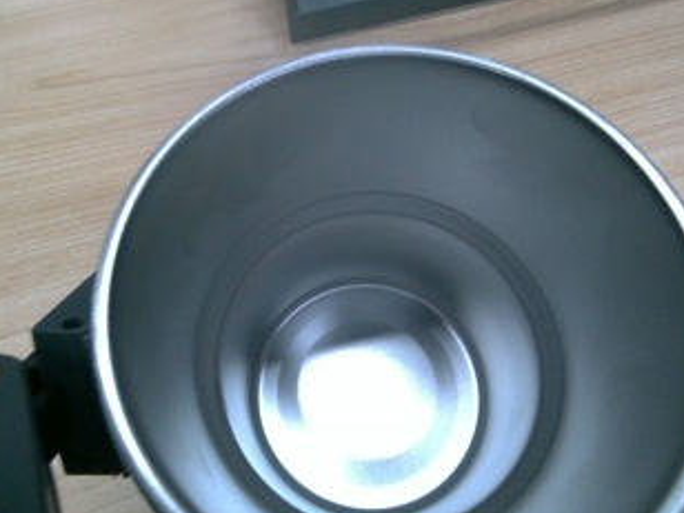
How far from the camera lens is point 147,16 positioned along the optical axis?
0.21 m

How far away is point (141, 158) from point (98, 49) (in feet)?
0.21

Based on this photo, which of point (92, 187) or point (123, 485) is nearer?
point (123, 485)

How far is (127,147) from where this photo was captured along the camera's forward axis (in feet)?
0.57

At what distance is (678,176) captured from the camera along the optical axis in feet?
0.55

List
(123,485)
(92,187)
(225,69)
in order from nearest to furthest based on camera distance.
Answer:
(123,485) < (92,187) < (225,69)

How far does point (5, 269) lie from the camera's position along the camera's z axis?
154 mm

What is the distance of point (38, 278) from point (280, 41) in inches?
5.09

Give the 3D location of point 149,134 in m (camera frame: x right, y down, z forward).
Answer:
(-0.072, -0.046, 0.177)

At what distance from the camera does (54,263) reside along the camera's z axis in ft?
0.51

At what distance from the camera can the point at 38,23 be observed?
0.672 ft

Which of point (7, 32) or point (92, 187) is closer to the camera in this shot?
point (92, 187)

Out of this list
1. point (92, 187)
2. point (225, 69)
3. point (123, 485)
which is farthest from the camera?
point (225, 69)

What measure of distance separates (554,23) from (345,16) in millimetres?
87

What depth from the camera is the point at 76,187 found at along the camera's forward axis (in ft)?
0.55

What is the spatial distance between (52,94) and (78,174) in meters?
0.04

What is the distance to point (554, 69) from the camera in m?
0.19

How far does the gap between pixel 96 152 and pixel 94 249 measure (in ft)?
0.14

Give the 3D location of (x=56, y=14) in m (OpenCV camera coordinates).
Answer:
(-0.127, -0.107, 0.207)

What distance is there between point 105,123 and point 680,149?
0.690 feet

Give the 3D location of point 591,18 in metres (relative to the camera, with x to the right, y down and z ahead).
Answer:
(0.103, -0.099, 0.202)

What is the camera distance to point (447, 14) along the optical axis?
20.3 cm
